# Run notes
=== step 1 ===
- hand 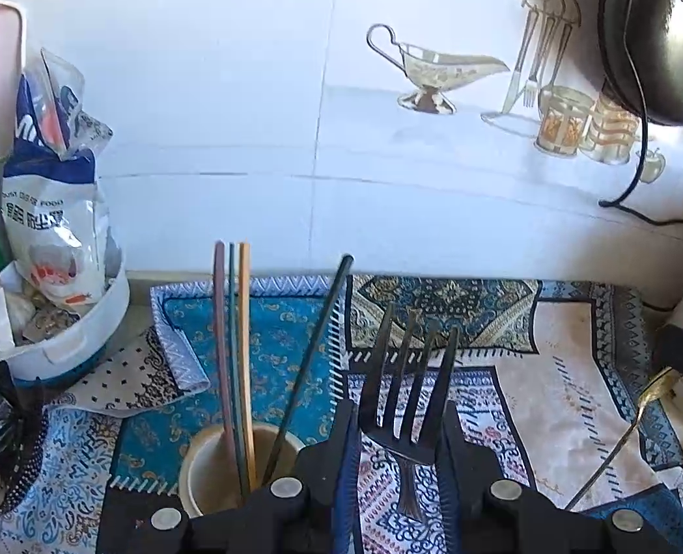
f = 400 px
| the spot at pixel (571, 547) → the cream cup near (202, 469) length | 0.241 m |
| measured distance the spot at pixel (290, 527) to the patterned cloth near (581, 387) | 0.465 m |
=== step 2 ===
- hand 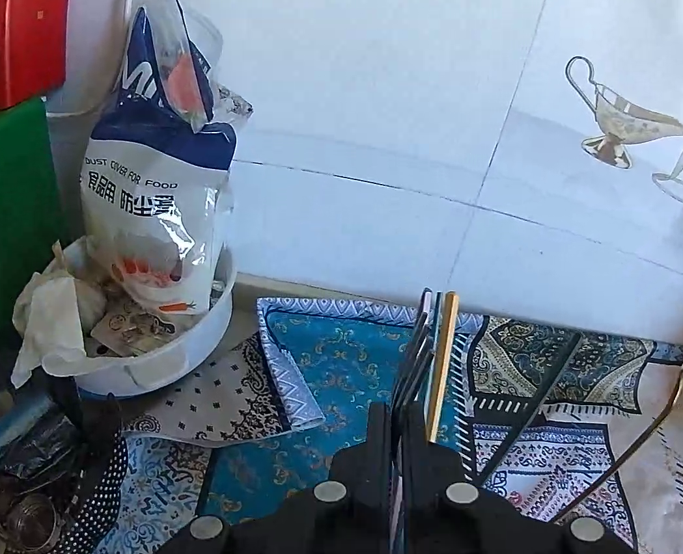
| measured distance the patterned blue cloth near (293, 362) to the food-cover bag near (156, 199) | 0.203 m |
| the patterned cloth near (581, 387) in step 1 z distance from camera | 0.412 m |
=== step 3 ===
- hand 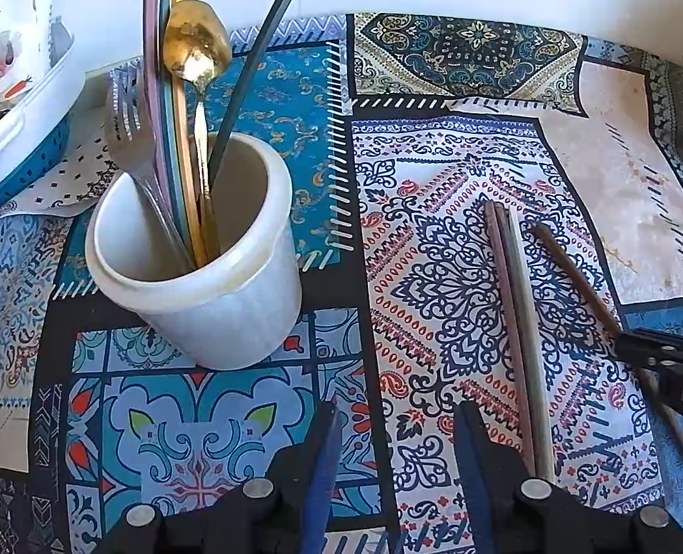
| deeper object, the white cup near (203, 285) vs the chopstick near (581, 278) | the chopstick |
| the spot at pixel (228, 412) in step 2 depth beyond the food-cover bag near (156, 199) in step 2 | 0.085 m |
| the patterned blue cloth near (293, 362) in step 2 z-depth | 0.374 m |
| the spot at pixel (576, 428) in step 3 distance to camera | 0.184 m |
